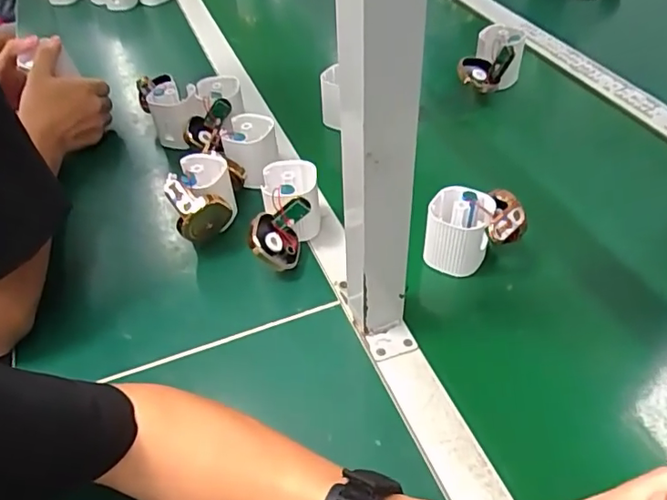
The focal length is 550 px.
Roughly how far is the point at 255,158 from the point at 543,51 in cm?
46.9

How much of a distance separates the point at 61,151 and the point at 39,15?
3.207ft

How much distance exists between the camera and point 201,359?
1.542 feet

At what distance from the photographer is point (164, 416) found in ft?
1.135

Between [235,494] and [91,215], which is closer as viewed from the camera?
[235,494]

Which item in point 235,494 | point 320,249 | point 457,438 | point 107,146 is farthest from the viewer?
point 107,146

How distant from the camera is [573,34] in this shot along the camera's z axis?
3.523ft

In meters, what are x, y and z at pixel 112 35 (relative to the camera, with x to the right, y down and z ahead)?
(-0.456, -0.441, 1.154)

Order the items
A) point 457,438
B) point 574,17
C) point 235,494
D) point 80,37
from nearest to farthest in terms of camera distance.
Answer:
point 235,494
point 457,438
point 574,17
point 80,37

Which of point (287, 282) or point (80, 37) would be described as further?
point (80, 37)

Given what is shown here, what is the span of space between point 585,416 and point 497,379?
8.6cm

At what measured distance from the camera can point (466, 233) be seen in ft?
1.679

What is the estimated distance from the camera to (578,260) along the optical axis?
0.524 metres

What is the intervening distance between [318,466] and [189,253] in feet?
1.065

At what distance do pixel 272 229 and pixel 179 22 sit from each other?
28.62 inches

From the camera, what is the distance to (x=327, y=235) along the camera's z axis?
1.892 feet

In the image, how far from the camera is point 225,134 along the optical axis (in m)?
0.618

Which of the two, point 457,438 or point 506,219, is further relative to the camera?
point 506,219

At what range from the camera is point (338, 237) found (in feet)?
1.879

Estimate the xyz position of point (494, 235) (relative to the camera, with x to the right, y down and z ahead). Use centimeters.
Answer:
(14.2, -1.2, 49.8)

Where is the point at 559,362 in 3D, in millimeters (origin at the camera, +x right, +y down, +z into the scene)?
(218, 109, 532)

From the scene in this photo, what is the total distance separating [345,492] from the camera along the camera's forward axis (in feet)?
0.977

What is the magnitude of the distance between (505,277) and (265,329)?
0.770 feet
